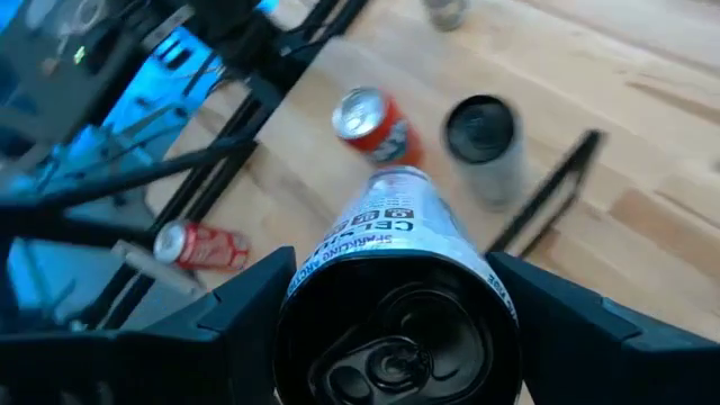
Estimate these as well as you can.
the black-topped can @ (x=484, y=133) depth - 0.26m
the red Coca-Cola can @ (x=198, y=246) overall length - 0.13m
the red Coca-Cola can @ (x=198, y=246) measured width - 0.06m
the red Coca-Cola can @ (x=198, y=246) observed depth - 0.50m
